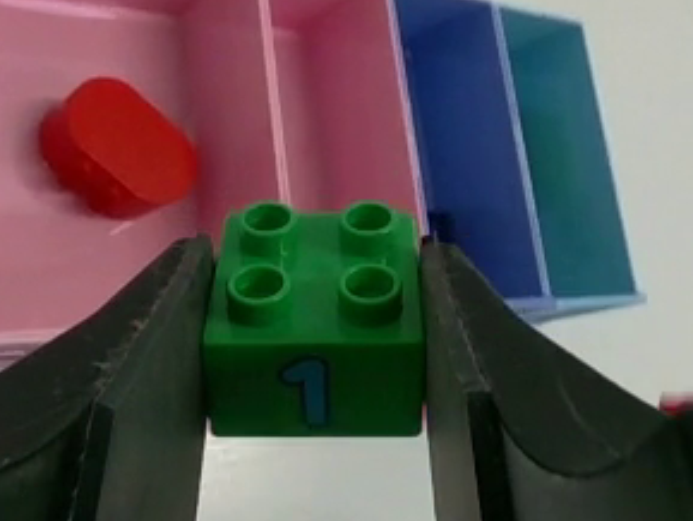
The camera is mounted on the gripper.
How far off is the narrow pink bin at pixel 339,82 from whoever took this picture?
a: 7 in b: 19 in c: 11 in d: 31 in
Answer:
b
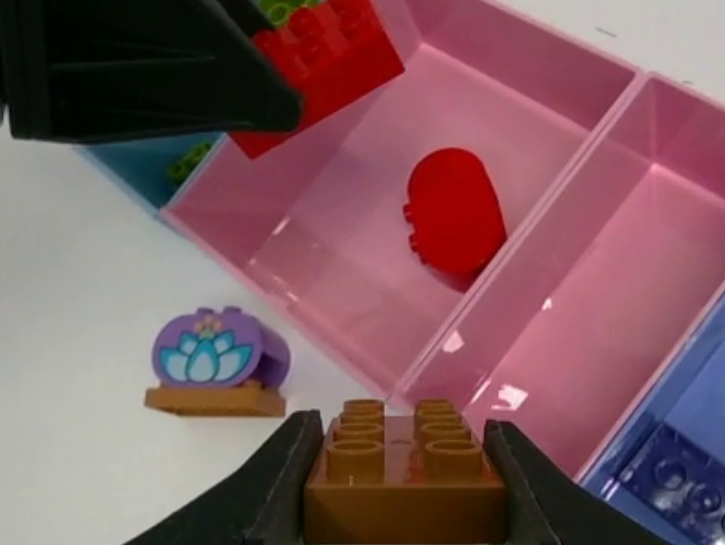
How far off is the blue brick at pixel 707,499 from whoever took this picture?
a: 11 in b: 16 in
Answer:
a
